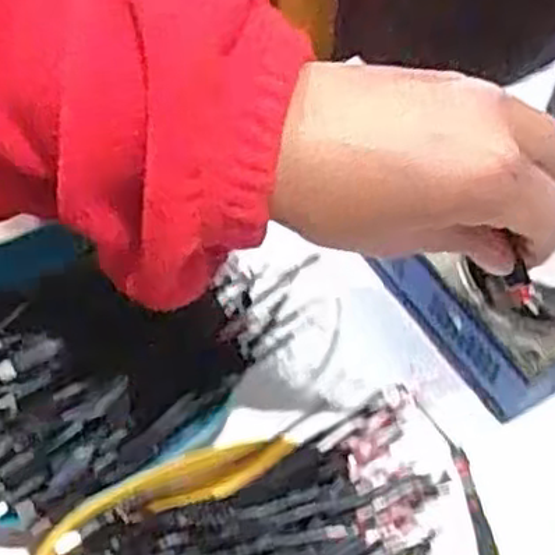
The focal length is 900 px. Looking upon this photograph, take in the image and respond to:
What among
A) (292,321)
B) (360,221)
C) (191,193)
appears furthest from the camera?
(292,321)

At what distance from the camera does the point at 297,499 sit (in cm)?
34.9

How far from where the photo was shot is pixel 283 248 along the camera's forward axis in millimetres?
423

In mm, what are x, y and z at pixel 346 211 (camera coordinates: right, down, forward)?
(22, -21, 288)

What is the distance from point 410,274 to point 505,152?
159 mm

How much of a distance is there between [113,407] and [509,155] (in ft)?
0.663

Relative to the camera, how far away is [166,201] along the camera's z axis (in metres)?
0.267

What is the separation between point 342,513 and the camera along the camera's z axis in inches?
13.48

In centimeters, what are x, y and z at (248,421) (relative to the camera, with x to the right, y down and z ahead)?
(-1.3, 6.6, 41.4)

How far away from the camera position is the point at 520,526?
0.387 metres

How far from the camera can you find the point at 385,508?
1.124 feet

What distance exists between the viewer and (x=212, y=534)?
13.48 inches

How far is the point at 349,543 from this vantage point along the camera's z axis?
0.341 metres

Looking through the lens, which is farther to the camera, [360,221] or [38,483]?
[38,483]

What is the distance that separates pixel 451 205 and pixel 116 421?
0.180 meters

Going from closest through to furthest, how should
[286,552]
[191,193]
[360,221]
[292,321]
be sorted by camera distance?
[191,193]
[360,221]
[286,552]
[292,321]

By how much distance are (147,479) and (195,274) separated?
10.8 centimetres

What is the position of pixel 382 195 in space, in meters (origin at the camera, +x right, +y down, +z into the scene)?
(0.033, -0.026, 0.282)

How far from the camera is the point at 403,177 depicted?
277mm

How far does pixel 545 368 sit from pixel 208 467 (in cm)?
15.4

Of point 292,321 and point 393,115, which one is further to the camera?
point 292,321

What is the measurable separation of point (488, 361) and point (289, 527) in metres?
0.124
